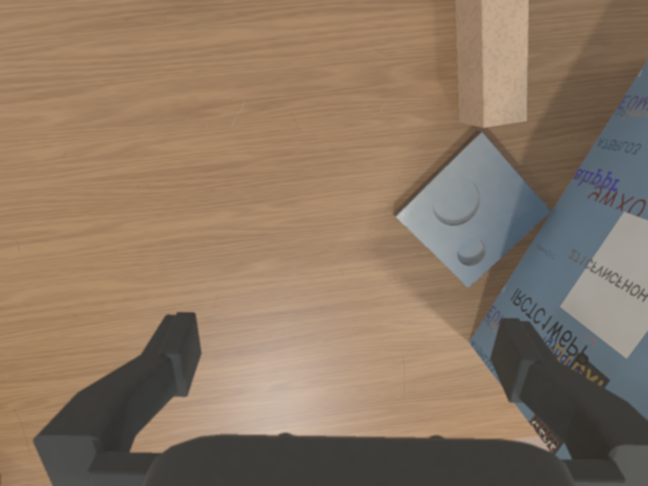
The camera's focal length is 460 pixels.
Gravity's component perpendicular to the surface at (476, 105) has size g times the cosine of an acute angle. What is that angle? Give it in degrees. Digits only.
90
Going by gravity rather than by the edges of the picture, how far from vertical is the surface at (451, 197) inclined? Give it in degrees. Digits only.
90
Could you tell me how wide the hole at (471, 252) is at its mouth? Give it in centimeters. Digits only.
2
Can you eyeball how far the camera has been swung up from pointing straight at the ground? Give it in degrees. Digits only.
20
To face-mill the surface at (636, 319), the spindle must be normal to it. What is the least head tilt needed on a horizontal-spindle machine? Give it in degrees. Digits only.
0
